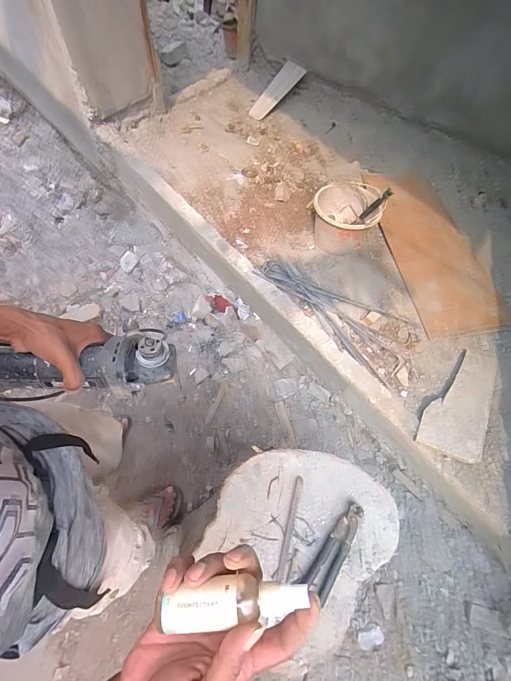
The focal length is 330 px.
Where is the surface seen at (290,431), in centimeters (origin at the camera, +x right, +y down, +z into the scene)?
(13.6, 35.7, 127.6)

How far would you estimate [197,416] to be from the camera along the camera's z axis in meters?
1.283

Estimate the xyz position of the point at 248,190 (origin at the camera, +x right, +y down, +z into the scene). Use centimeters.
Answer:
(-3.3, -73.9, 160.4)

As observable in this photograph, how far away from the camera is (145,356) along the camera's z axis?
410 millimetres

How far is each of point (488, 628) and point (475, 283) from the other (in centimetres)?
116.5

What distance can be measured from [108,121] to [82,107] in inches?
4.24

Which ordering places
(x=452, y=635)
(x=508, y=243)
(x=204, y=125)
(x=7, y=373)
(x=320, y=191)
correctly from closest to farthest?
1. (x=7, y=373)
2. (x=452, y=635)
3. (x=320, y=191)
4. (x=508, y=243)
5. (x=204, y=125)

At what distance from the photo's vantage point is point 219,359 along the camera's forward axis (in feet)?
4.569

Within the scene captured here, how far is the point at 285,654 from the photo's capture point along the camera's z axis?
9.89 inches

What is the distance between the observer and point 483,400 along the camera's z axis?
105.3 centimetres

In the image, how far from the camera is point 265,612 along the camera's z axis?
253 mm

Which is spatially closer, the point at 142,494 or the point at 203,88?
the point at 142,494

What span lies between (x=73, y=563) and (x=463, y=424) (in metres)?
1.069

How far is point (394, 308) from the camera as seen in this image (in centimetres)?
129.2

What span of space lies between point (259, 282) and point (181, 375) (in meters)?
0.493

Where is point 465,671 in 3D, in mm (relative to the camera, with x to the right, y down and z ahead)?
(611, 963, 947)

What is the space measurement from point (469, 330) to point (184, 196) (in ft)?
4.403

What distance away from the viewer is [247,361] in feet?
4.536

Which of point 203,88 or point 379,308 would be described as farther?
point 203,88

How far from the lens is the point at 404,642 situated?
3.238ft

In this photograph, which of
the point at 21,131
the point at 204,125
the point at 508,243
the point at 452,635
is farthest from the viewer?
the point at 21,131

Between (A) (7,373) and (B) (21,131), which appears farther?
(B) (21,131)

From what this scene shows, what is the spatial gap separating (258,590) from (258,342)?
113.4 centimetres
